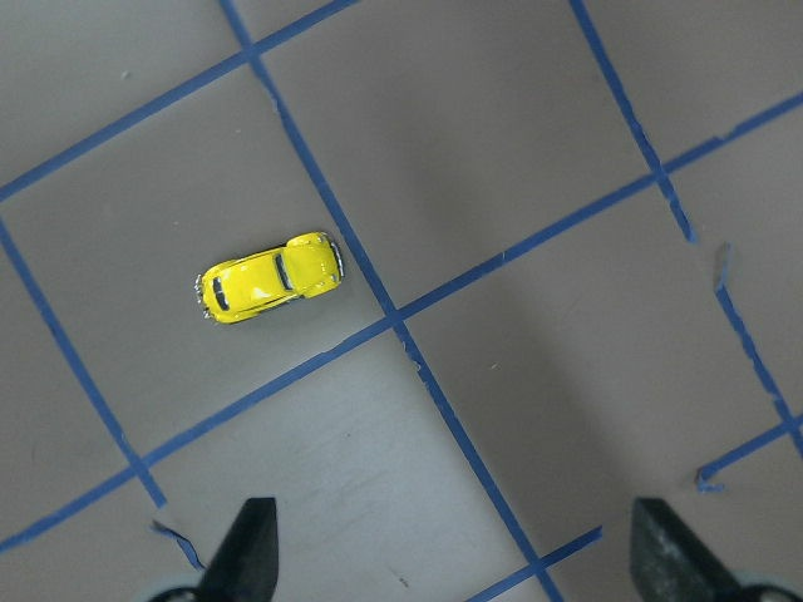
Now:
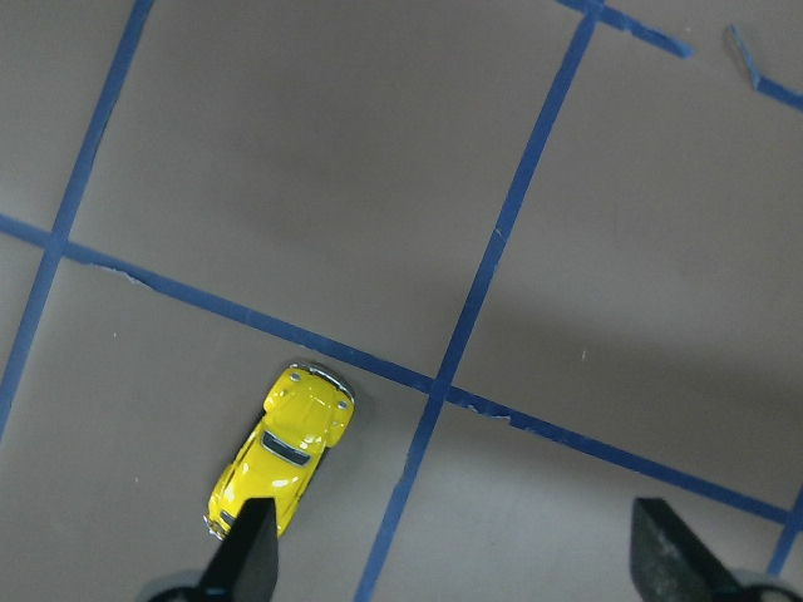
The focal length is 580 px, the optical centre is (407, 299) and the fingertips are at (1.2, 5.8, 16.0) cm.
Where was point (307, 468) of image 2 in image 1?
[284, 295]
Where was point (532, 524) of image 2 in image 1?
[383, 443]
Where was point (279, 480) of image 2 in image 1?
[258, 289]
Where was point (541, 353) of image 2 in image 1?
[469, 343]
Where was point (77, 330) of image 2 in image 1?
[217, 112]
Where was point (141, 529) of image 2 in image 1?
[151, 253]
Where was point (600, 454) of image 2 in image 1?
[454, 431]
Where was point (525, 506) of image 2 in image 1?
[387, 427]
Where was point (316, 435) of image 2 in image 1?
[305, 282]
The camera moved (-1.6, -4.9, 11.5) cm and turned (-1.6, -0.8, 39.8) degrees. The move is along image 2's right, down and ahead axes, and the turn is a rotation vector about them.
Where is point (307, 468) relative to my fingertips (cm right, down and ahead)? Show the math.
Match in image 1: (284, 295)
Lens distortion: small
With the camera's turn undone = (284, 295) rotated by (1.6, 0.8, -39.8) degrees = (312, 357)
Shift in y = 357 - 468 = -111 px
Pixels from centre = 357 - 299 = 58 px
Depth = (focal length * move down - pixels from centre * move ahead) / shift = (580 * (-4.9) - 58 * 11.5) / (-111) = (-2842 - 667) / (-111) = -3509 / (-111) = 31.6 cm
Right of the camera = (x - centre x) * depth / focal length = (307 - 407) * 31.6 / 580 = -5.4 cm
Down from the camera = (y - centre y) * depth / focal length = (468 - 299) * 31.6 / 580 = 9.2 cm
Offset = (right, down, depth) - fingertips = (-5.4, 9.2, 31.6) - (1.2, 5.8, 16.0) = (-6.6, 3.4, 15.6) cm
Would the fingertips close on that exact spot? no
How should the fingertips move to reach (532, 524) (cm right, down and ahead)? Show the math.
Match in image 1: (383, 443)
Lens distortion: small
With the camera's turn undone = (383, 443) rotated by (1.6, 0.8, -39.8) degrees = (482, 407)
Shift in y = 407 - 524 = -117 px
Pixels from centre = 407 - 299 = 108 px
Depth = (focal length * move down - pixels from centre * move ahead) / shift = (580 * (-4.9) - 108 * 11.5) / (-117) = (-2842 - 1242) / (-117) = -4084 / (-117) = 34.9 cm
Right of the camera = (x - centre x) * depth / focal length = (532 - 407) * 34.9 / 580 = 7.5 cm
Down from the camera = (y - centre y) * depth / focal length = (524 - 299) * 34.9 / 580 = 13.5 cm
Offset = (right, down, depth) - fingertips = (7.5, 13.5, 34.9) - (1.2, 5.8, 16.0) = (6.3, 7.7, 18.9) cm
Would the fingertips close on that exact spot? no
